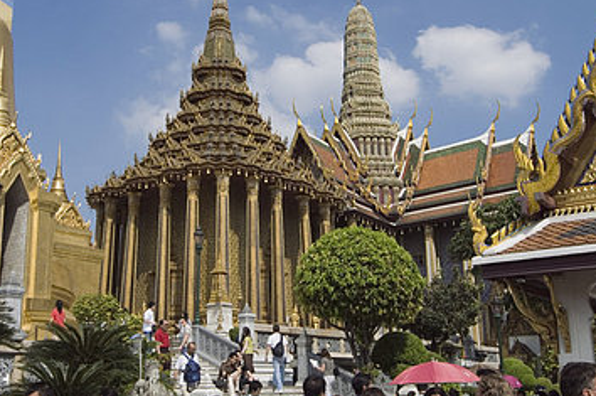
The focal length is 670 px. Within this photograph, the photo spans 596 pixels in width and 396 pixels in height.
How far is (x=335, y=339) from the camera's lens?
1013 inches

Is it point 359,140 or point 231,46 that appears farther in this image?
point 359,140

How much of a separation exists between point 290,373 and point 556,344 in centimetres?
1093

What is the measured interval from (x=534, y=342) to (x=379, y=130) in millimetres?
16857

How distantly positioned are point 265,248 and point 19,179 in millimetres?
13287

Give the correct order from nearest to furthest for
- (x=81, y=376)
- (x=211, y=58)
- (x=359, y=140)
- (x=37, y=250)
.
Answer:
1. (x=81, y=376)
2. (x=37, y=250)
3. (x=211, y=58)
4. (x=359, y=140)

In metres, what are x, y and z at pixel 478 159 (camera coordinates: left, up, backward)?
(-11.20, 2.37, -42.20)

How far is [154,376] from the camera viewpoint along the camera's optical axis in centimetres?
871

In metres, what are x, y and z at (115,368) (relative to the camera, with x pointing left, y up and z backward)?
(2.63, -2.45, -9.36)

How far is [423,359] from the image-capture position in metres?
20.8

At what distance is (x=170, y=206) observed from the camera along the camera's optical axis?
3082 centimetres

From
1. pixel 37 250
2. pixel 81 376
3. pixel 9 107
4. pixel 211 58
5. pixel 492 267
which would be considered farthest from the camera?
pixel 211 58

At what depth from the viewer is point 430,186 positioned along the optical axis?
43.1 m

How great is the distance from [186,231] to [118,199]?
5.32 metres

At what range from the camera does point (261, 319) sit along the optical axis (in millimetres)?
29117

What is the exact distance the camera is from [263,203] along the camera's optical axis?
103 ft

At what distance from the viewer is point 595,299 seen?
29.0 ft

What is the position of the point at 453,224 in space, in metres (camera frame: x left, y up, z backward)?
(-9.18, -1.62, -39.93)

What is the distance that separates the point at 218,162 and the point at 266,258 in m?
4.99

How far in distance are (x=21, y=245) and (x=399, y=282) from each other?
463 inches

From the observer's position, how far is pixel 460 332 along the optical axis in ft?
91.9

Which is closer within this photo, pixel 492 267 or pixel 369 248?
pixel 492 267

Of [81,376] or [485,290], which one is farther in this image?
[485,290]
